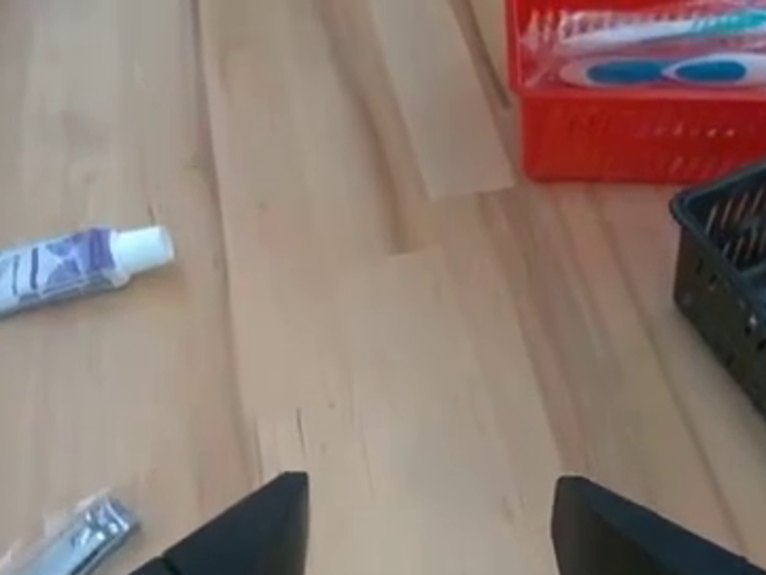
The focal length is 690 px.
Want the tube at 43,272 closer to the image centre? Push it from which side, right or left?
left
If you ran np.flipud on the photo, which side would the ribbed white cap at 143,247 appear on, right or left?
left
